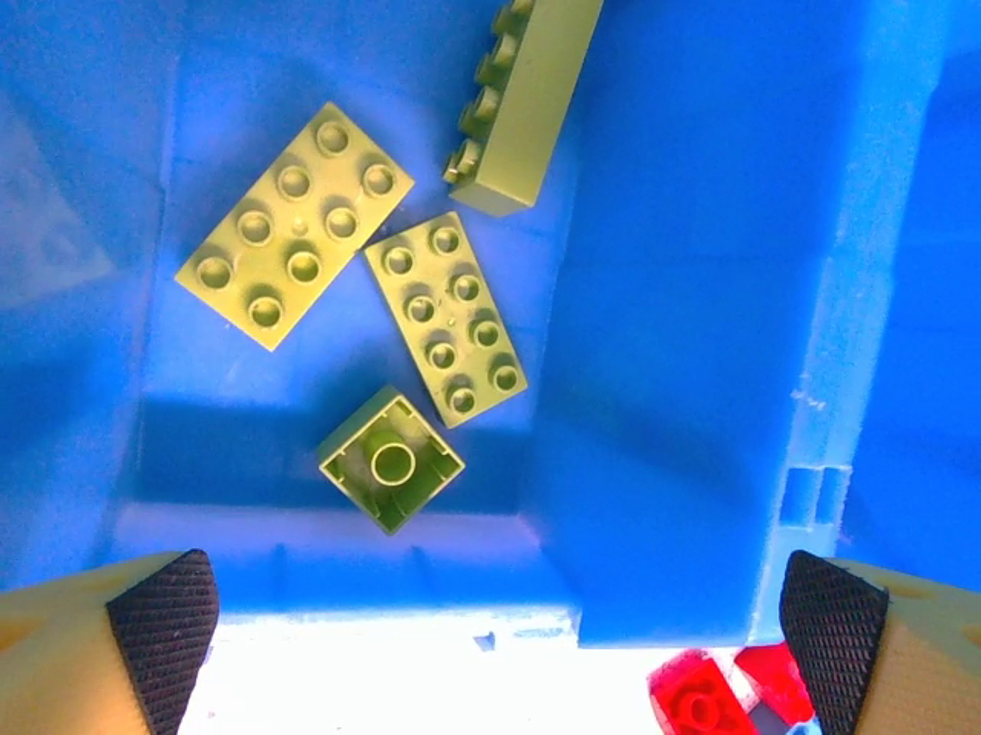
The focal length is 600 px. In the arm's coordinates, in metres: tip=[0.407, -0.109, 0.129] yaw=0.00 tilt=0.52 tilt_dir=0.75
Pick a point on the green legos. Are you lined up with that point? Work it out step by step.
Green legos: pixel (443, 316)
Going straight down, the gripper lands at: (385, 450)
Error right in the image ≈ 0.022 m
Error up in the image ≈ 0.038 m
Image right, in the arm's axes = (cos(yaw), sin(yaw)) = (cos(0.00), sin(0.00)) = (1.000, 0.000)
Image up, in the arm's axes = (-sin(yaw), cos(yaw)) = (0.000, 1.000)
Move = error right × image right + error up × image up = 0.022 × (1.000, 0.000) + 0.038 × (0.000, 1.000) = (0.022, 0.038) m
New position = tip + move = (0.407, -0.109) + (0.022, 0.038) = (0.429, -0.071) m
Distance to move = √(0.022² + 0.038²) = 0.044 m
Lined up (within 0.02 m)? 0.044 ≥ 0.02, so no
